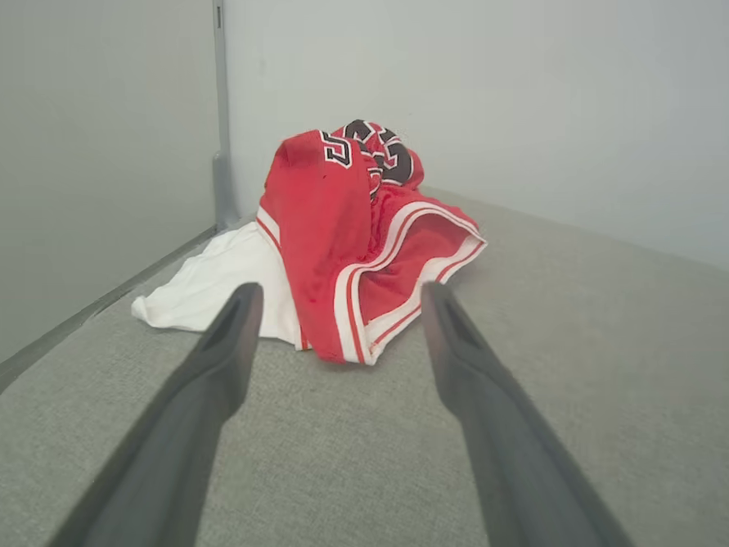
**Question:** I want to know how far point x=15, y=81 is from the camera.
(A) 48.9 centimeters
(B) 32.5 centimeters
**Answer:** A

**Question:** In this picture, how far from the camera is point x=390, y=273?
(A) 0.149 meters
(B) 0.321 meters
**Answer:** B

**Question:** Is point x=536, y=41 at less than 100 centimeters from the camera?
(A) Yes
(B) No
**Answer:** A

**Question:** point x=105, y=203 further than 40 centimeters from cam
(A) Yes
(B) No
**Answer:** A

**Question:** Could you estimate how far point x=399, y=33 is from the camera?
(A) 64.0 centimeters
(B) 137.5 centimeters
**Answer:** A

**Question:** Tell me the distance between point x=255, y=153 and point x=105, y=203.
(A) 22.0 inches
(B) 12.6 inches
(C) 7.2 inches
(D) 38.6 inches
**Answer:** B

